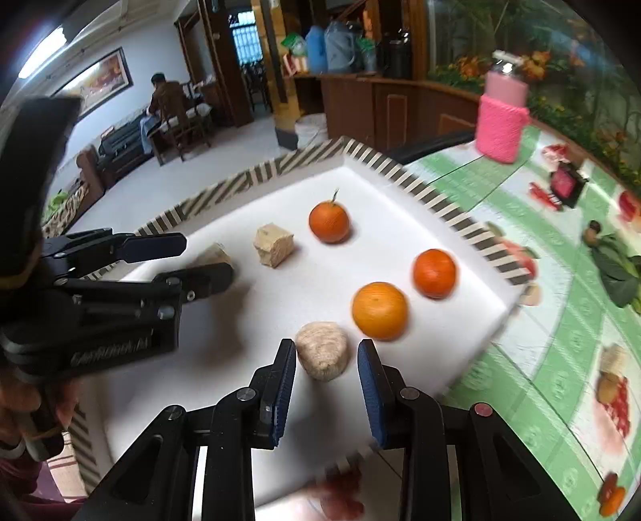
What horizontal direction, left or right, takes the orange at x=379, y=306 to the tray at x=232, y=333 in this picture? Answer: left
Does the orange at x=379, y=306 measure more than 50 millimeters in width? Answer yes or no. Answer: no
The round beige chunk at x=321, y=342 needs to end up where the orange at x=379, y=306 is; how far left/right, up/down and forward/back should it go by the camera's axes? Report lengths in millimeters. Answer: right 31, up 19, forward 0
